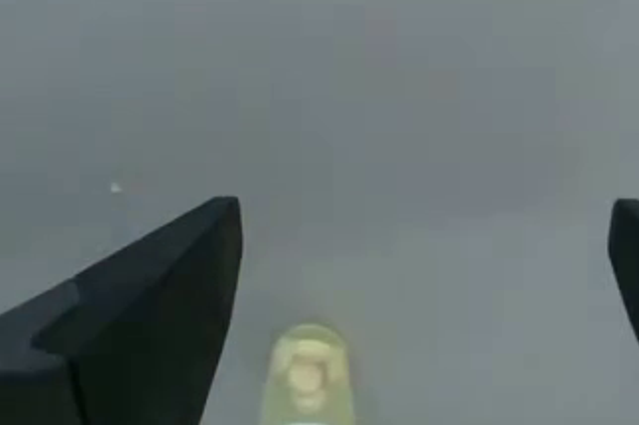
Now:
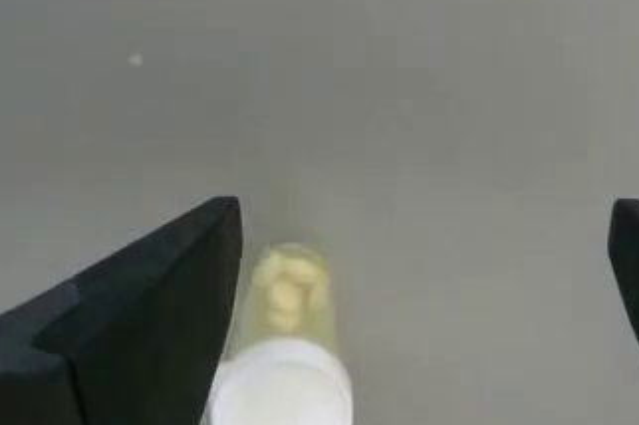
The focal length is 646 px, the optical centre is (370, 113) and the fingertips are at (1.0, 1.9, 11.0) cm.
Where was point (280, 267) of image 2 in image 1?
[293, 350]
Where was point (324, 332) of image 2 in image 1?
[342, 412]
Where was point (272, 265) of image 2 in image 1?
[286, 349]
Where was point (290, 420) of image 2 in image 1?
out of view
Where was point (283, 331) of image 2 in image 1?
[301, 415]
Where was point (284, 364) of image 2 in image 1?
out of view
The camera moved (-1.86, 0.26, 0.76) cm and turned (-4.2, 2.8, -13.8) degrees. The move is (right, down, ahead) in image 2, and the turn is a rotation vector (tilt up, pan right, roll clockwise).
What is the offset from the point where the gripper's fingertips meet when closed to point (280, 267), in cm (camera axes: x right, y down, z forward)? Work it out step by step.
Match in image 1: (293, 350)
Lens distortion: small
Corrected for the turn = (293, 350) rotated by (4.2, -2.8, 13.8) degrees = (215, 272)
Parallax in x = 215 − 280 = -65 px
Pixels from centre = 215 − 370 = -155 px
Depth = (focal length × move right − pixels from centre × move ahead) / parallax = (646 × (-1.86) − (-155) × 0.76) / (-65) = (-1201.56 − (-117.8)) / (-65) = -1083.76 / (-65) = 16.7 cm
Right of the camera = (x − centre x) × depth / focal length = (280 − 370) × 16.7 / 646 = -2.3 cm
Down from the camera = (y − centre y) × depth / focal length = (267 − 113) × 16.7 / 646 = 4.0 cm
From the fingertips = (right, down, depth) − fingertips = (-2.3, 4.0, 16.7) − (1.0, 1.9, 11.0) = (-3.3, 2.1, 5.7) cm
Between the fingers? no
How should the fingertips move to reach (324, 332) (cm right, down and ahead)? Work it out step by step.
Match in image 1: (342, 412)
Lens distortion: small
Corrected for the turn = (342, 412) rotated by (4.2, -2.8, 13.8) degrees = (249, 340)
Parallax in x = 249 − 324 = -75 px
Pixels from centre = 249 − 370 = -121 px
Depth = (focal length × move right − pixels from centre × move ahead) / parallax = (646 × (-1.86) − (-121) × 0.76) / (-75) = (-1201.56 − (-91.96)) / (-75) = -1109.6 / (-75) = 14.8 cm
Right of the camera = (x − centre x) × depth / focal length = (324 − 370) × 14.8 / 646 = -1.1 cm
Down from the camera = (y − centre y) × depth / focal length = (332 − 113) × 14.8 / 646 = 5.0 cm
From the fingertips = (right, down, depth) − fingertips = (-1.1, 5.0, 14.8) − (1.0, 1.9, 11.0) = (-2.1, 3.1, 3.8) cm
Between the fingers? no
